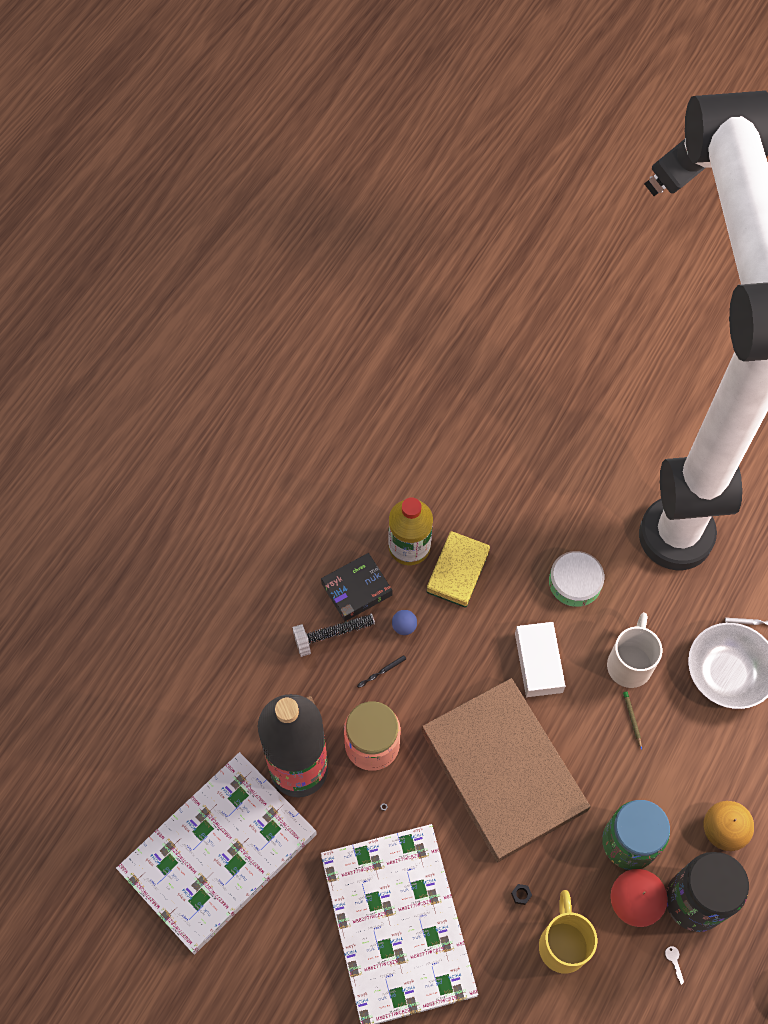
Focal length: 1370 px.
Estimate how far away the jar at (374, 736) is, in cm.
199.3
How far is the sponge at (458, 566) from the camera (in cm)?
228.3
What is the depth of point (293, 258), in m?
2.451
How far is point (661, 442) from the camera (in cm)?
229.7
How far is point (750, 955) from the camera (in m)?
1.950
